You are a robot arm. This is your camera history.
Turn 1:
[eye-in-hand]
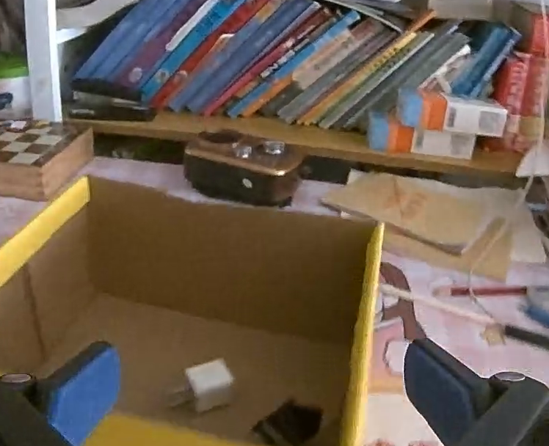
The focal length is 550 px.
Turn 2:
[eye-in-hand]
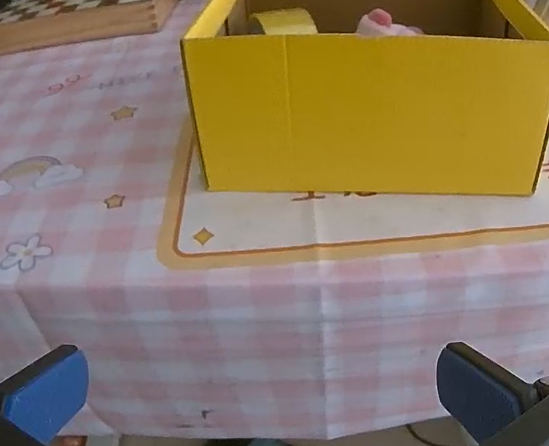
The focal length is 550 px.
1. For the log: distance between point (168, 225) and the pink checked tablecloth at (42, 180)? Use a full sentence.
Taking depth into account, point (168, 225) and the pink checked tablecloth at (42, 180) are 5.4 inches apart.
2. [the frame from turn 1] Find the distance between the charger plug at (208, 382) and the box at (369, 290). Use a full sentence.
The actual distance between the charger plug at (208, 382) and the box at (369, 290) is close to 5.0 inches.
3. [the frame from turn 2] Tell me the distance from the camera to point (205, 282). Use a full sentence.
The photo places point (205, 282) at a depth of 13.0 inches.
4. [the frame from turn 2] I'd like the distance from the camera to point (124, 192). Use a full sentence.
Point (124, 192) has a depth from the camera of 16.0 inches.
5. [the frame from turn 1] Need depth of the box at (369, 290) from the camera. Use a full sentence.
The distance between the camera and the box at (369, 290) comes out to 12.8 inches.
